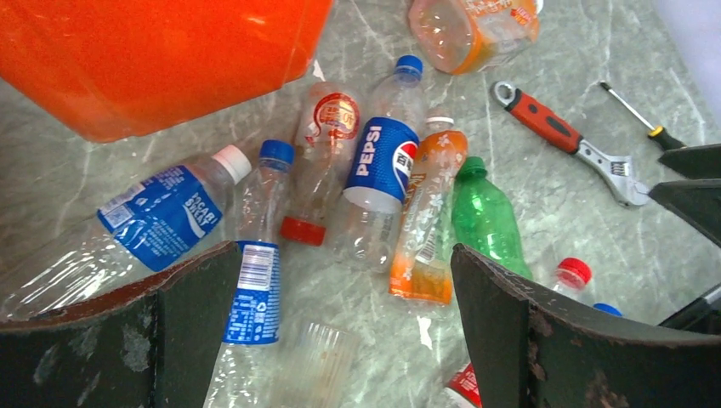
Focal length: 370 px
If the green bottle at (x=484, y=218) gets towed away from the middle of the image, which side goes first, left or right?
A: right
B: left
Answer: A
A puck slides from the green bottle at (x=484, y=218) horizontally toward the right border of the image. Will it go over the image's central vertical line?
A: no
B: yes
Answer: A
